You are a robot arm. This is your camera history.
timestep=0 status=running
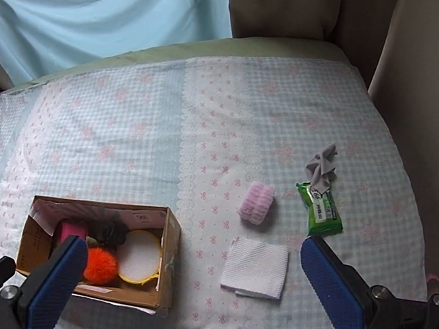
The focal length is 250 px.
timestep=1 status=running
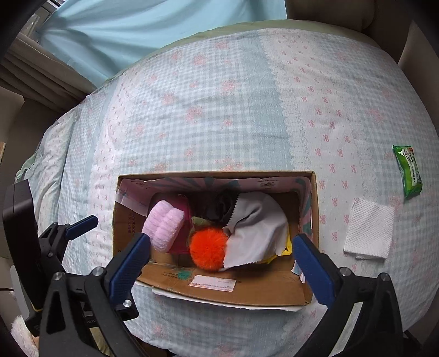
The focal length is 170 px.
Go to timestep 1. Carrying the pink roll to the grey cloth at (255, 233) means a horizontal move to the right in the frame.
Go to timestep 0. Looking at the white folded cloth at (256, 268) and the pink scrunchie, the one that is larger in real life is the white folded cloth.
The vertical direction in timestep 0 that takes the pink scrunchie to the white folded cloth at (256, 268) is down.
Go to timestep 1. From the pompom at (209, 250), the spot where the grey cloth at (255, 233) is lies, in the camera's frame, 6.7 centimeters to the right, 2.9 centimeters up and 1.3 centimeters back.
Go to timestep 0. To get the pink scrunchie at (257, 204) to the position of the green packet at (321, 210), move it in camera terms 12.2 centimeters to the right, 1.3 centimeters down and 2.4 centimeters back.
